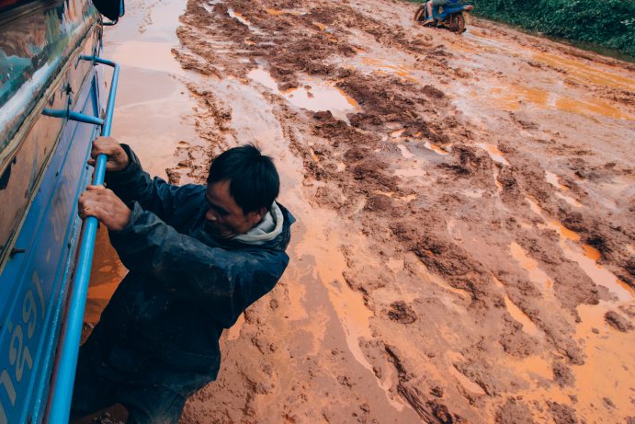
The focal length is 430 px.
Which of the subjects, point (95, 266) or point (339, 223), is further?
point (339, 223)

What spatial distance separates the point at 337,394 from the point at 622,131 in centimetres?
543

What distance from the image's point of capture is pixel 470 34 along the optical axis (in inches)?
436

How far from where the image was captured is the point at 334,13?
10464mm

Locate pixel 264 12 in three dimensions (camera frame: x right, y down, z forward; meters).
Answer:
(-1.25, -4.61, 9.50)

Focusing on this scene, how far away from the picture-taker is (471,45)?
9.62 m

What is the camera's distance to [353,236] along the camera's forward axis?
3.19 metres

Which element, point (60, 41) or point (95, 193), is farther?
point (60, 41)

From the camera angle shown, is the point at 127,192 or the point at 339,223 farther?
the point at 339,223

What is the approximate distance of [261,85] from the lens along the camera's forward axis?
18.2 ft

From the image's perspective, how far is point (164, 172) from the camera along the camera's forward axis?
342 cm

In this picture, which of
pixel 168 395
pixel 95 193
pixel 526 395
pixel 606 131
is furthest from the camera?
pixel 606 131

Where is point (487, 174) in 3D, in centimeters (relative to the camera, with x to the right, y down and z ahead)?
(154, -37, 423)

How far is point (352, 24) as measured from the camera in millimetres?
9669

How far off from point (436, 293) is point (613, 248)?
1587 mm

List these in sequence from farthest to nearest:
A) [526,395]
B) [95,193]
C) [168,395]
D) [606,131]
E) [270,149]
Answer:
[606,131]
[270,149]
[526,395]
[168,395]
[95,193]

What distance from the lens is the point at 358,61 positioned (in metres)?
7.10

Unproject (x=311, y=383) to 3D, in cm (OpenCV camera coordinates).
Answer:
(-4, 83, 219)

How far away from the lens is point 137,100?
4.57 metres

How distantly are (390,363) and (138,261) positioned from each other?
1.59 metres

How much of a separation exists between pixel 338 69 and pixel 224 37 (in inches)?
95.3

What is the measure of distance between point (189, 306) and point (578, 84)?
26.8 feet

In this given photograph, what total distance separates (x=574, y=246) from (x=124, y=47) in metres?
6.23
